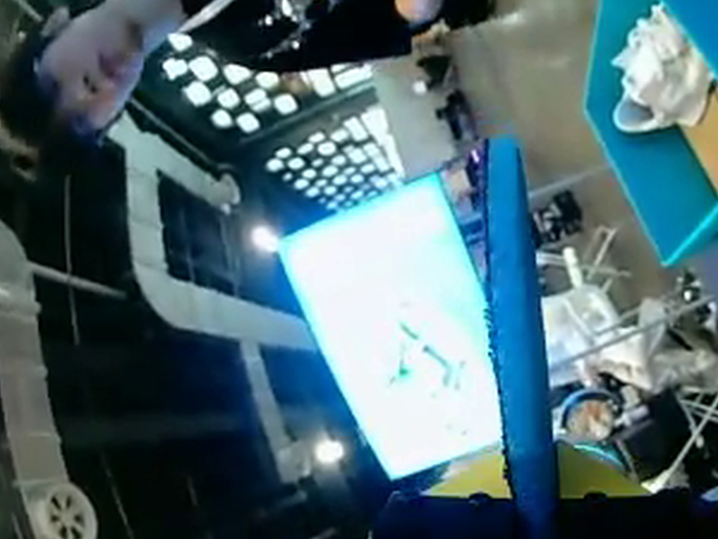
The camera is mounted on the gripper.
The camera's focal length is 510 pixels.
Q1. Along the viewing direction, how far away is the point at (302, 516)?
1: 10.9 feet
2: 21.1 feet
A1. 2

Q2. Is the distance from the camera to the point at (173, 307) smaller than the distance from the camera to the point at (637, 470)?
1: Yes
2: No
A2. 2

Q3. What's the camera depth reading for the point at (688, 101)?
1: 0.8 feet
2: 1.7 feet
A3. 2

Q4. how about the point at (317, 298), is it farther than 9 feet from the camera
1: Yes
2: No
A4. 2

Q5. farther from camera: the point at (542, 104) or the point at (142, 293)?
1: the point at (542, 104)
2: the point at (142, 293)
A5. 2

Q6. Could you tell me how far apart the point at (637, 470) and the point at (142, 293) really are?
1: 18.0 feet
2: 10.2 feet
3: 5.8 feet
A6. 1

